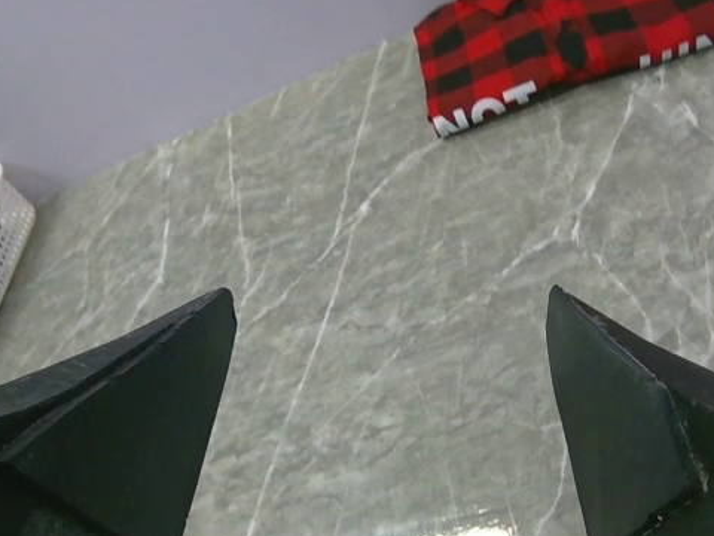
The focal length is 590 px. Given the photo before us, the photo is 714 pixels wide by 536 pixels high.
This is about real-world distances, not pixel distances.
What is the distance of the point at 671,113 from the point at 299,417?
0.409 meters

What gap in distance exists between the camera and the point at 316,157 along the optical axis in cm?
67.5

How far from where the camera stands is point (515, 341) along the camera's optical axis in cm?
43.9

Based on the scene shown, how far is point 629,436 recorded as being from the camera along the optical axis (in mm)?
91

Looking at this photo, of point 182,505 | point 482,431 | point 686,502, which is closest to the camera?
point 686,502

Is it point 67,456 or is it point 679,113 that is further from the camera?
point 679,113

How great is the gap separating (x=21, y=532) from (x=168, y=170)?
789 millimetres

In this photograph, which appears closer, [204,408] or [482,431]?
[204,408]

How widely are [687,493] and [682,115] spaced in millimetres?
487

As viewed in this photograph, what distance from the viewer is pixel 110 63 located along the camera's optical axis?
2.519ft

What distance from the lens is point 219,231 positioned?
0.689m

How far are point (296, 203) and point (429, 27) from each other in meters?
0.256

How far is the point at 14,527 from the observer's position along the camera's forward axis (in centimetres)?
7.5

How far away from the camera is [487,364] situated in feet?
1.448

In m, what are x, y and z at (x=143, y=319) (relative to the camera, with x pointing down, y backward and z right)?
(0.056, -0.669, -0.234)

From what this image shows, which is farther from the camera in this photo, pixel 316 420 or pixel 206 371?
pixel 316 420

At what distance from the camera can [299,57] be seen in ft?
2.496

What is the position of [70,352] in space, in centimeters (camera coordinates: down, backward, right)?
(9.5, -70.2, -32.6)

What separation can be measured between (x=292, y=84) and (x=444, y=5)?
8.93 inches

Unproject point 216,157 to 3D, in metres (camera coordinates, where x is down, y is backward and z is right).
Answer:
(-0.146, -0.776, -0.183)

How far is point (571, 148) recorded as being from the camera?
1.661 ft

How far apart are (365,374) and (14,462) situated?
0.424 m

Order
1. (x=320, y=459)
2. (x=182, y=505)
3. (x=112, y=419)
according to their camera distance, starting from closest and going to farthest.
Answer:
1. (x=112, y=419)
2. (x=182, y=505)
3. (x=320, y=459)
